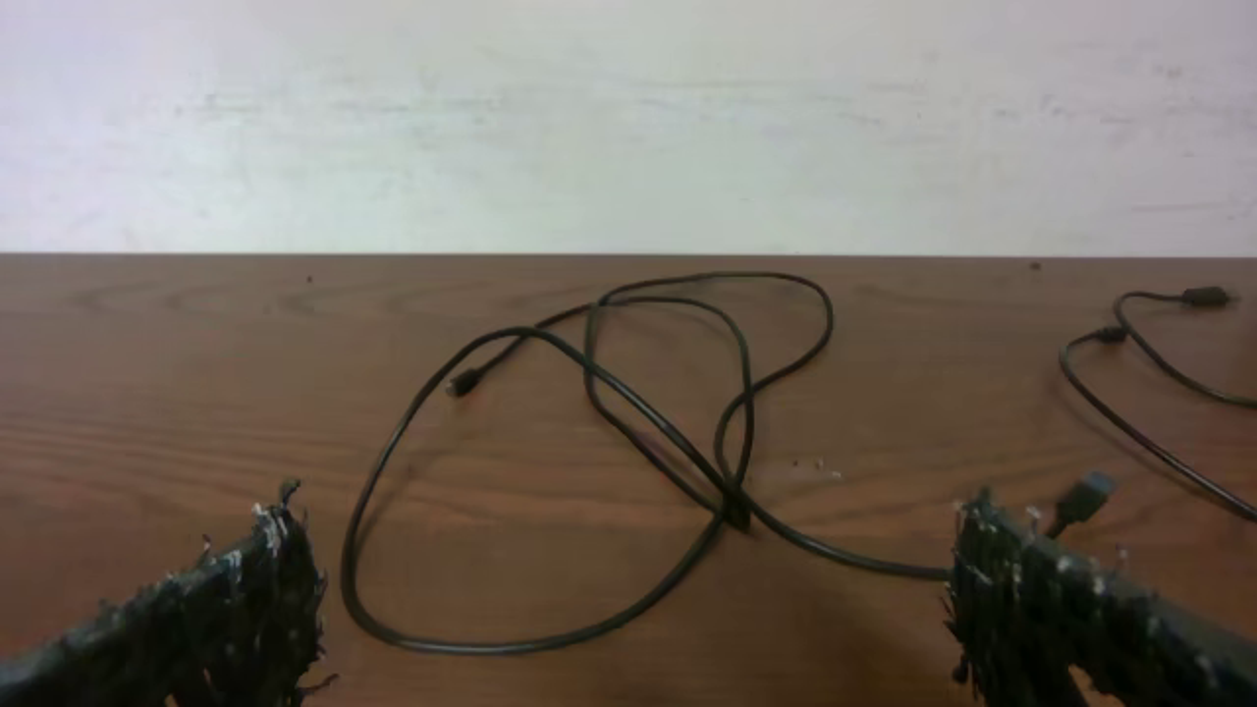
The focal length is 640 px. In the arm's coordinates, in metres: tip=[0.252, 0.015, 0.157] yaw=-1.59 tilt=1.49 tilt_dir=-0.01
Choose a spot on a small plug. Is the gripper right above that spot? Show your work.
Small plug: at (1085, 499)
Going straight down, the gripper lands: below the picture
Error right in the picture ≈ 0.219 m
Error up in the picture ≈ 0.172 m
Picture right, in the arm's axes = (cos(yaw), sin(yaw)) = (cos(-1.59), sin(-1.59)) = (-0.019, -1.000)
Picture up, in the arm's axes = (-sin(yaw), cos(yaw)) = (1.000, -0.019)
Move = error right × picture right + error up × picture up = 0.219 × (-0.019, -1.000) + 0.172 × (1.000, -0.019) = (0.168, -0.222) m
New position = tip + move = (0.252, 0.015) + (0.168, -0.222) = (0.420, -0.207) m
Distance to move = √(0.168² + (-0.222)²) = 0.278 m
Lined up (within 0.02 m)? 0.278 ≥ 0.02, so no
